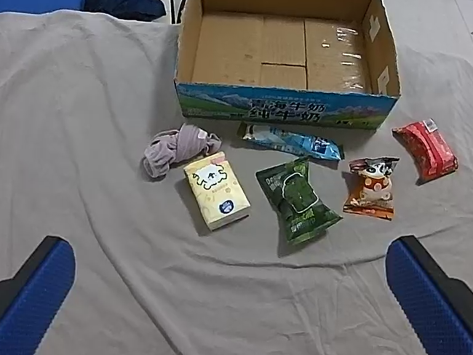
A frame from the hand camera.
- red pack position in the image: (427, 149)
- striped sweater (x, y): Not in view.
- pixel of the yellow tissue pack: (218, 192)
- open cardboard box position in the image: (288, 42)
